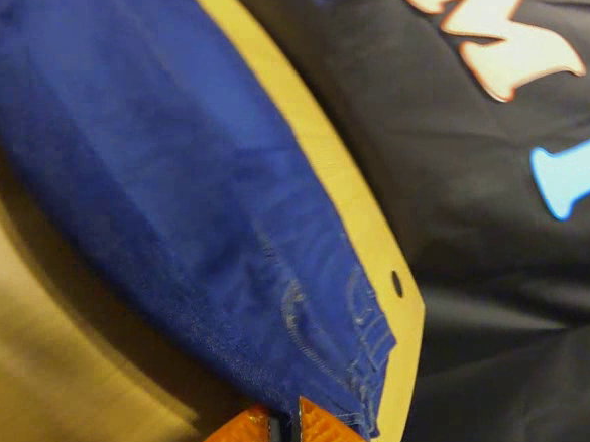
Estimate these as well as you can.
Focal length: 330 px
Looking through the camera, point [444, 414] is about 598 mm away.
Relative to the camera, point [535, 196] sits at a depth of 521 mm.
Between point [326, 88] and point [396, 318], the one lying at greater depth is point [326, 88].
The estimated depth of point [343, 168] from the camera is 577 mm.
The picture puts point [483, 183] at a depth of 558 mm.
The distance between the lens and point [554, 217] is 519 mm.
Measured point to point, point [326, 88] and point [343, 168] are 212 mm apart.
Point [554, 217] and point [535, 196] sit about 75 mm from each other.
